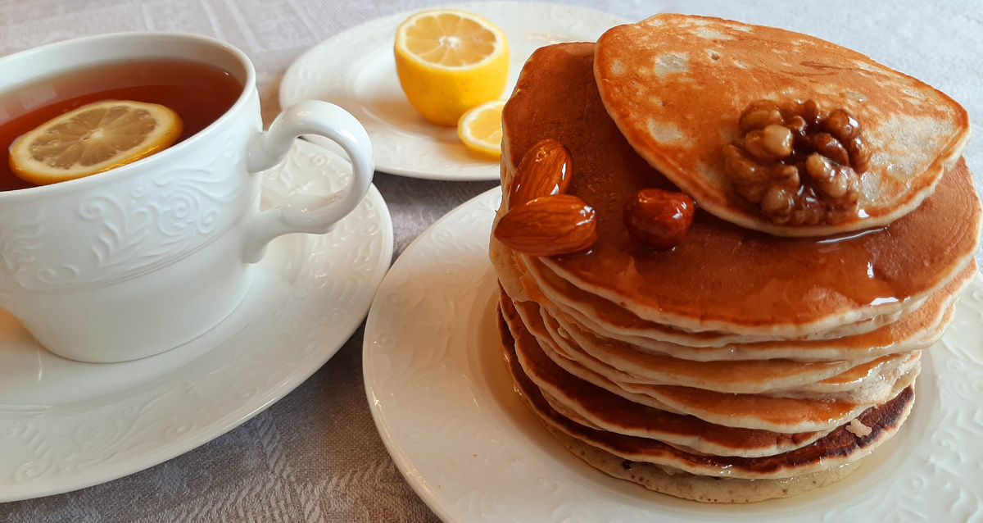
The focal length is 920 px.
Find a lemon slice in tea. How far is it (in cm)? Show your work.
Pixel: (92, 139)
Edge pixels: (10, 163), (178, 118)
Apparent span = √((178 - 10)² + (163 - 118)²) = 174 px
Actual span ≈ 5.1 cm
Depth = focal length · actual span / apparent span = 920 · 5.1 / 174 = 27.0 cm
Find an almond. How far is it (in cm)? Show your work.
Pixel: (549, 226)
Edge pixels: (495, 231), (596, 221)
Apparent span = √((596 - 495)² + (231 - 221)²) = 101 px
Actual span ≈ 2.3 cm
Depth = focal length · actual span / apparent span = 920 · 2.3 / 101 = 21.0 cm
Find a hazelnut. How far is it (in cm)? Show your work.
Pixel: (659, 217)
Edge pixels: (624, 218), (692, 216)
Apparent span = √((692 - 624)² + (218 - 216)²) = 68 px
Actual span ≈ 1.5 cm
Depth = focal length · actual span / apparent span = 920 · 1.5 / 68 = 20.3 cm
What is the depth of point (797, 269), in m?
0.205
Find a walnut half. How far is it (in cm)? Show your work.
Pixel: (798, 162)
Edge pixels: (724, 146), (859, 182)
Apparent span = √((859 - 724)² + (182 - 146)²) = 140 px
Actual span ≈ 3.1 cm
Depth = focal length · actual span / apparent span = 920 · 3.1 / 140 = 20.4 cm
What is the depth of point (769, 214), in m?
0.204
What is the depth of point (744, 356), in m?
0.210
